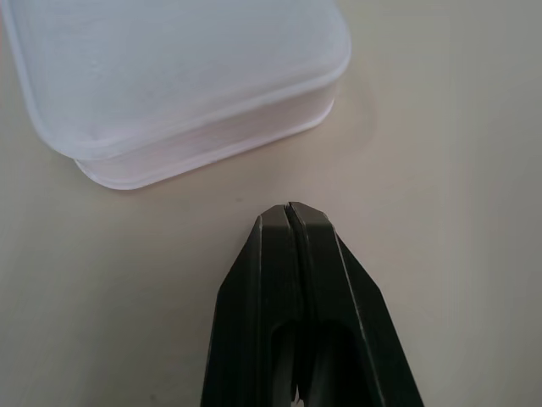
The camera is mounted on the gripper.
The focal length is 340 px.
I'd like the distance from the camera to the spot at pixel (x=282, y=184). (in centimetres) Leave out the unit.
Answer:
10.7
I'd like the distance from the camera to the spot at pixel (x=159, y=117). (in centimetres) Leave out the unit.
Answer:
8.7
I'd like the distance from the camera to the spot at pixel (x=104, y=86). (in centimetres) Leave out the unit.
Answer:
9.0
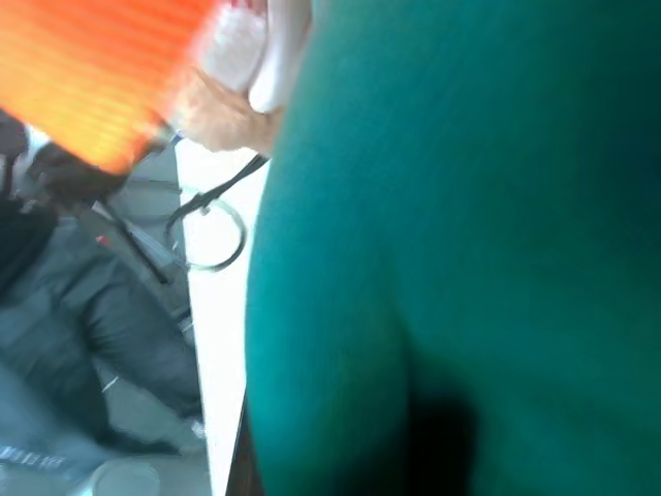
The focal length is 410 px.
I'd like the distance from the camera to the spot at pixel (x=460, y=52). (in centimetres) Leave out the unit.
Answer:
7.2
I'd like the distance from the camera to the spot at pixel (x=360, y=131). (in centimetres) Leave out the unit.
Answer:
6.8
I'd like the distance from the camera to the spot at pixel (x=639, y=306). (in centimetres) Leave out the unit.
Answer:
6.5
